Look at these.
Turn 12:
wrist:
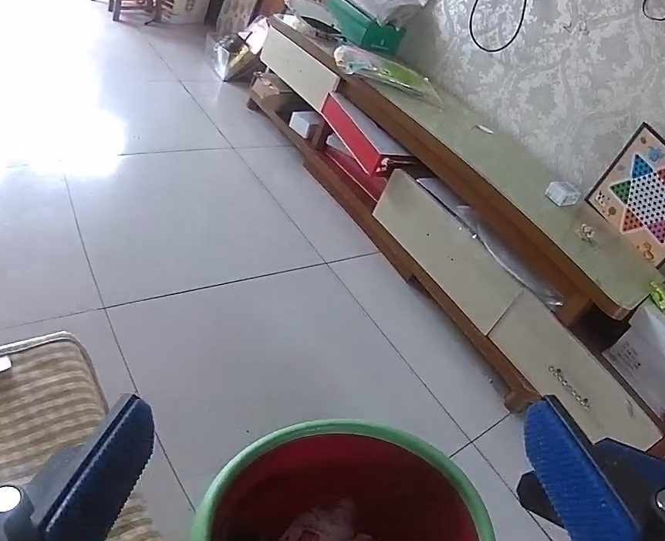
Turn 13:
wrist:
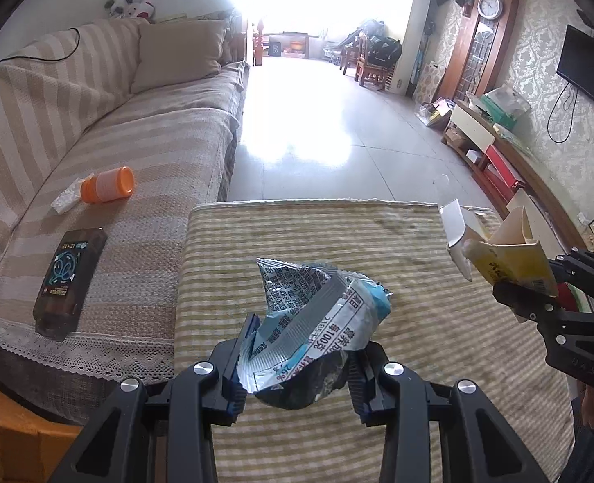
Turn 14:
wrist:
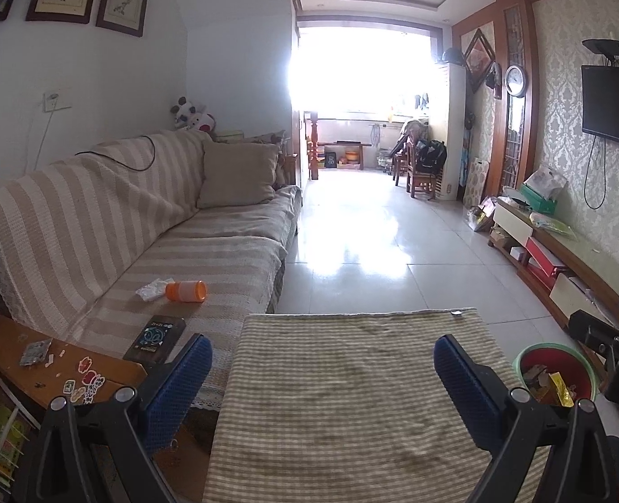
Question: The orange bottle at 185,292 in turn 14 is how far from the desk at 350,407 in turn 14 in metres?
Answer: About 0.5 m.

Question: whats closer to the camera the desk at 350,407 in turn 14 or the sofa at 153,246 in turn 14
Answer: The desk.

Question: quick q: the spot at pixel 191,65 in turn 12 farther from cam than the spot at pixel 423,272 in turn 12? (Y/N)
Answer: Y.

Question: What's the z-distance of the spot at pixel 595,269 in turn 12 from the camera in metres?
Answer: I'd estimate 0.9 m.

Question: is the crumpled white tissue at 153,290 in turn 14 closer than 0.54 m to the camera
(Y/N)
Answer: N.

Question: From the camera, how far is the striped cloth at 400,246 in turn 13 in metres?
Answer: The striped cloth at 400,246 in turn 13 sits about 0.3 m away.

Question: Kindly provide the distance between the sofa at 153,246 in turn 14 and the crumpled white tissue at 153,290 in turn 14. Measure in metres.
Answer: I'd say 0.4 m.

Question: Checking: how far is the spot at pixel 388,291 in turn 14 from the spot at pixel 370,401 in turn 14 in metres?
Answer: Estimated: 1.1 m.

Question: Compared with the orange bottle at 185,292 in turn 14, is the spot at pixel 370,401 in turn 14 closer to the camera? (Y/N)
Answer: Y.

